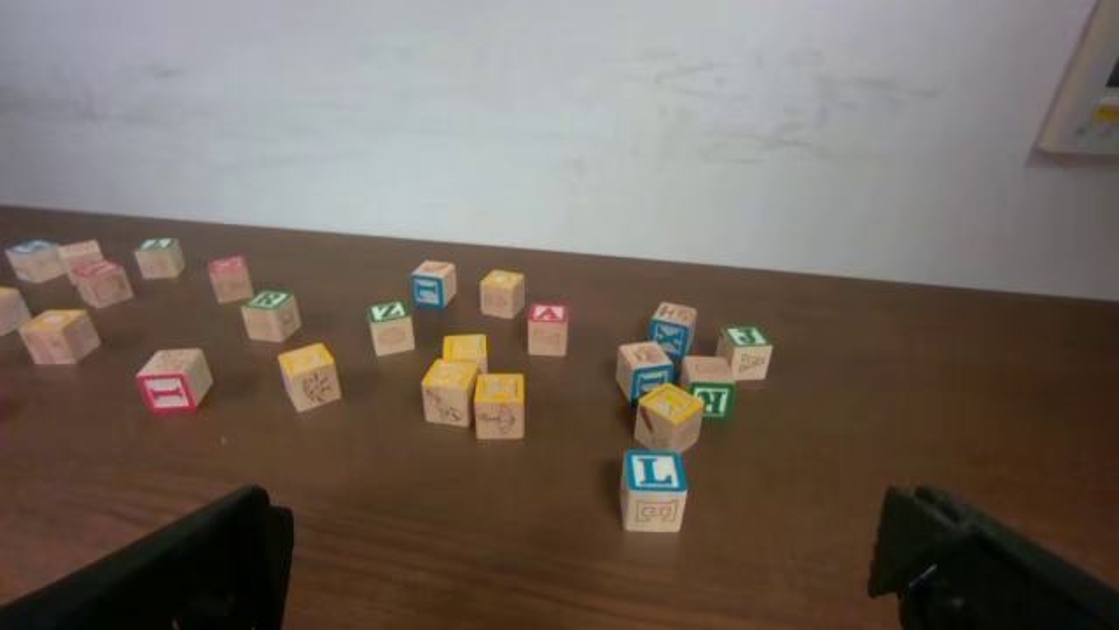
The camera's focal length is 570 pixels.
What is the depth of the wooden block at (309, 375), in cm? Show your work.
Actual span ≈ 4.0 cm
Edge pixels: (302, 349), (318, 404)
Span in the image = √((318 - 302)² + (404 - 349)²) = 57 px
Distance from the camera = focal length · actual span / span in the image = 570 · 4.0 / 57 = 40.0 cm
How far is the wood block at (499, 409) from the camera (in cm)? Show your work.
Actual span ≈ 4.0 cm
Edge pixels: (499, 375), (499, 438)
Span in the image = 438 - 375 = 63 px
Distance from the camera = focal length · actual span / span in the image = 570 · 4.0 / 63 = 36.2 cm
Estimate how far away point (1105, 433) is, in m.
0.39
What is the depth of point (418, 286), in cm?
51.4
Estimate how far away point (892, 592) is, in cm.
8.3
